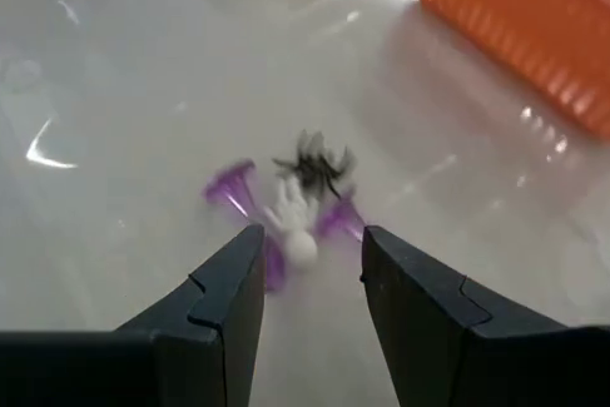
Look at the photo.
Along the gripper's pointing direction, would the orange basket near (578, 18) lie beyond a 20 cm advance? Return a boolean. False
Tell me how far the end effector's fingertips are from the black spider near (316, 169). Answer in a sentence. The black spider near (316, 169) sits 6.5 cm from the gripper's fingertips.
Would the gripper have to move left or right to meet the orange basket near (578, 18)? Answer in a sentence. In the photo, the orange basket near (578, 18) is found to the right of the gripper.
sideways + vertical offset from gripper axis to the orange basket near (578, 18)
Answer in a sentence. To line the gripper up with the orange basket near (578, 18) in its own frame, it should move 10.4 cm right and 6.0 cm up.
